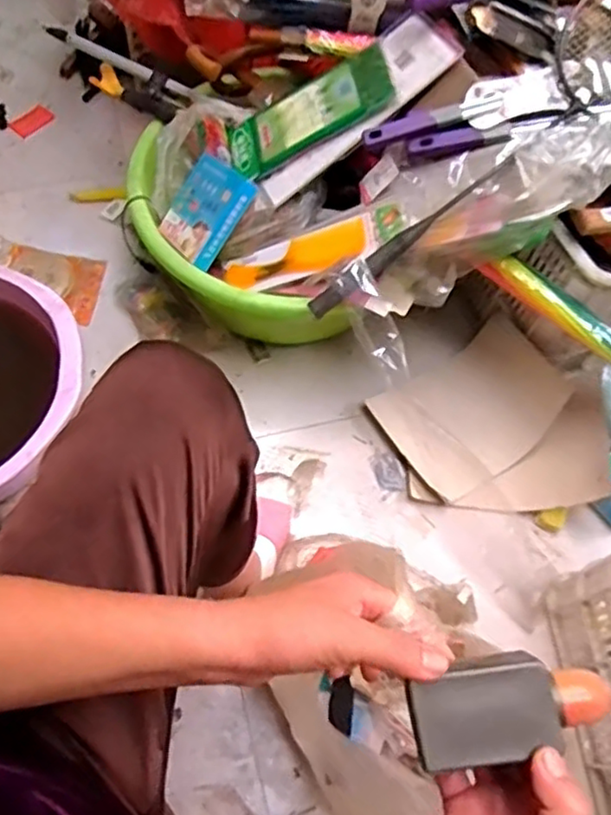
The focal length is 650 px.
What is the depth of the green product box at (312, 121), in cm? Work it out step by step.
Edges: (232, 164), (389, 69)
Real span ~ 25.5 cm
Apparent span = sqrt((389 - 232)**2 + (164 - 69)**2) = 184 px
Depth = focal length * real span / apparent span = 650 * 25.5 / 184 = 90.1 cm
